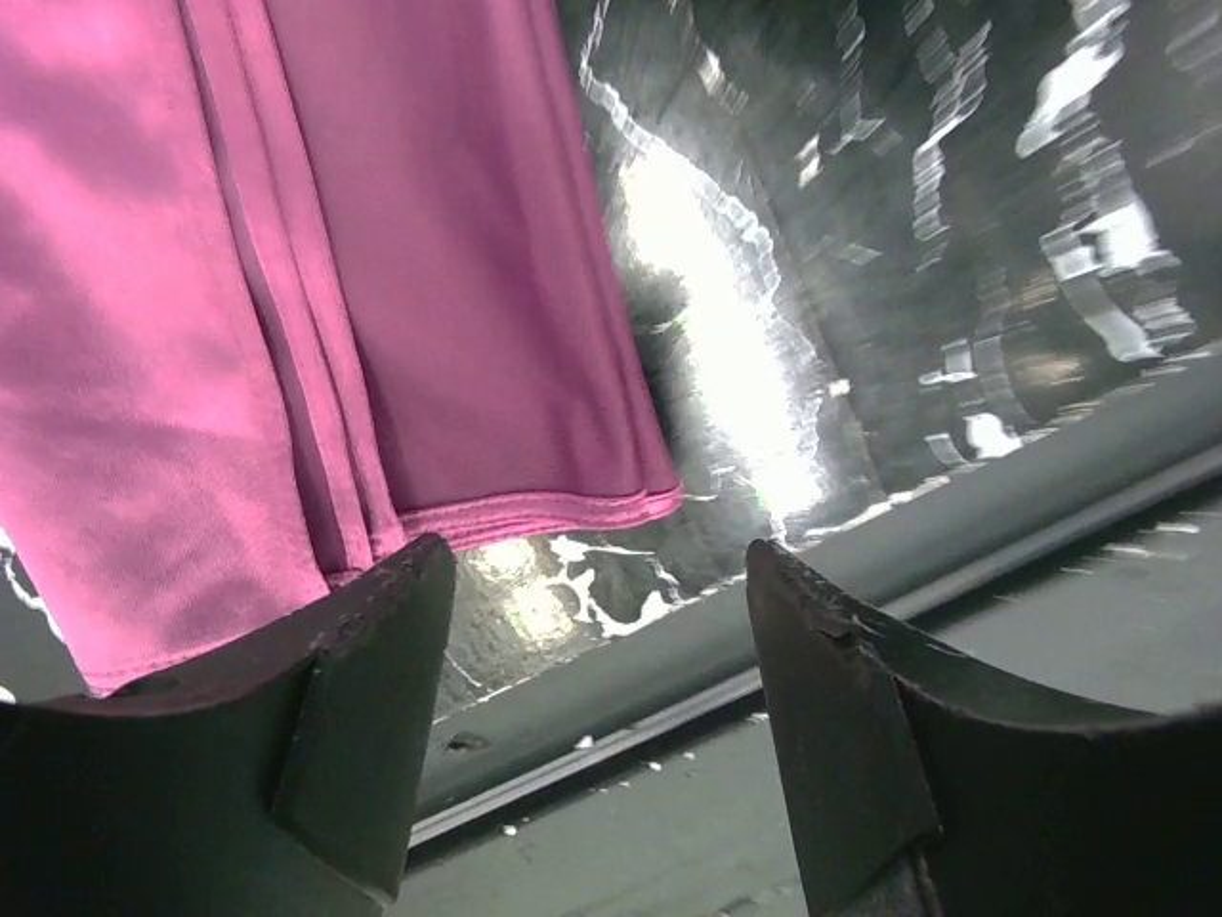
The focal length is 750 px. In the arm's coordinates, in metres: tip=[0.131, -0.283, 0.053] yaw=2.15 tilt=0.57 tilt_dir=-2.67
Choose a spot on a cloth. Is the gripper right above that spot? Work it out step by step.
Cloth: pixel (316, 319)
Where the gripper would land: (596, 504)
Error right in the image: about -0.063 m
Error up in the image: about 0.044 m
Image right, in the arm's axes = (cos(yaw), sin(yaw)) = (cos(2.15), sin(2.15)) = (-0.547, 0.837)
Image up, in the arm's axes = (-sin(yaw), cos(yaw)) = (-0.837, -0.547)
Move = error right * image right + error up * image up = -0.063 * (-0.547, 0.837) + 0.044 * (-0.837, -0.547) = (-0.002, -0.077) m
Target = tip + move = (0.131, -0.283) + (-0.002, -0.077) = (0.129, -0.360) m
Length of the move = sqrt((-0.002)^2 + (-0.077)^2) = 0.077 m
Lined up (within 0.02 m)? 0.077 >= 0.02, so no
